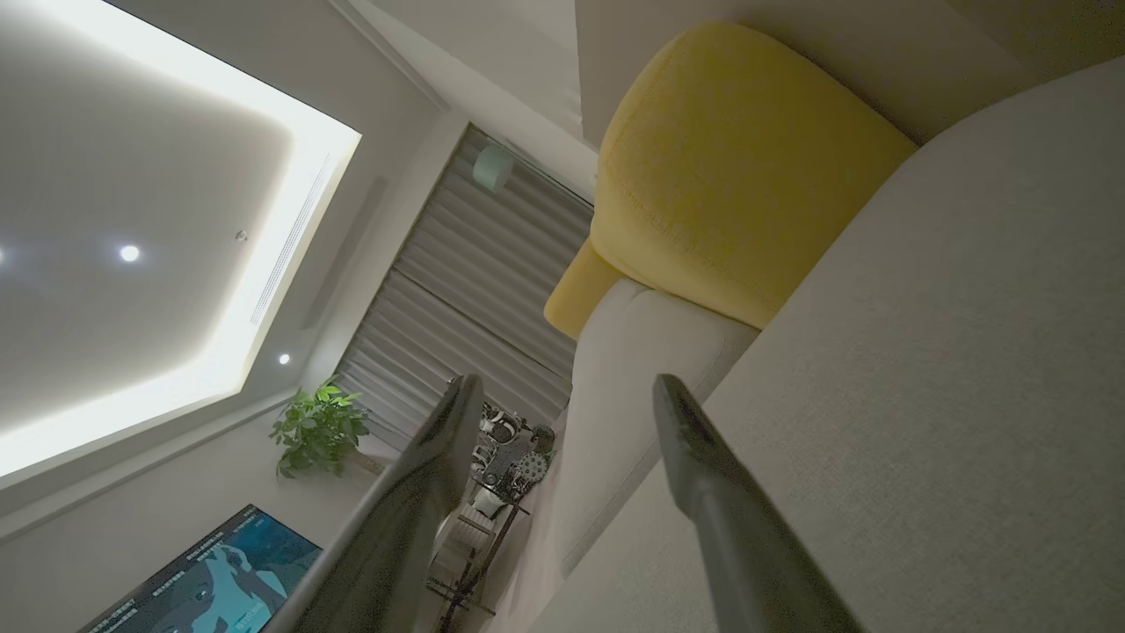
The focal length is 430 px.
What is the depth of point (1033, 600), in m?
0.155
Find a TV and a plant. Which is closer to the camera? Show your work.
TV: at (221, 590), depth ~ 226.1 cm
Plant: at (318, 427), depth ~ 333.2 cm
Depths: 226.1 < 333.2
Answer: TV
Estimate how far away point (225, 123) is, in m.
2.100
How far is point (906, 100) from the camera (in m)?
0.512
